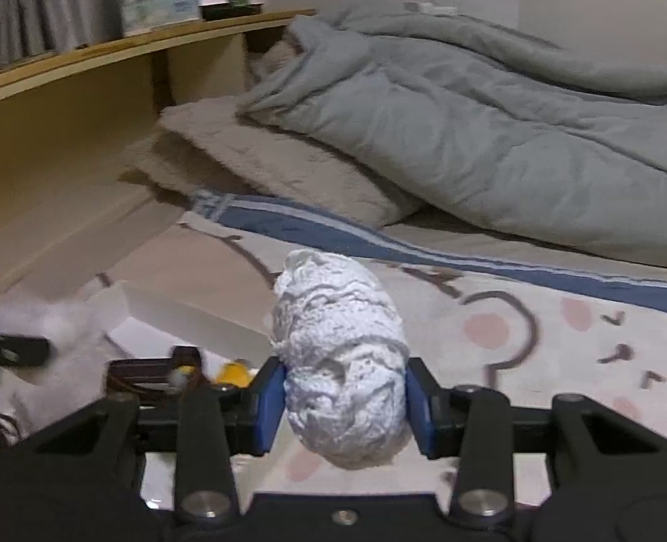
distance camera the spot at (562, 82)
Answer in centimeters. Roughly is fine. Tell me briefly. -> The camera depth at the spot at (562, 82) is 79 centimetres.
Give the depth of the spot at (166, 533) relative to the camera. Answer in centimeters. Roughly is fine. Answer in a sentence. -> The image puts the spot at (166, 533) at a depth of 5 centimetres.
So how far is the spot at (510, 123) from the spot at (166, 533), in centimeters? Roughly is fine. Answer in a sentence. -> Measured in 3D, the distance from the spot at (510, 123) to the spot at (166, 533) is 77 centimetres.
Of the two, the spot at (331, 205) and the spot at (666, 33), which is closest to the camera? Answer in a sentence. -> In the comparison between the spot at (331, 205) and the spot at (666, 33), the closer to the camera is the spot at (331, 205).
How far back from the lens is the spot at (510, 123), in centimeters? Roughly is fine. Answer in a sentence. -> Measured from the camera, the spot at (510, 123) is 70 centimetres away.
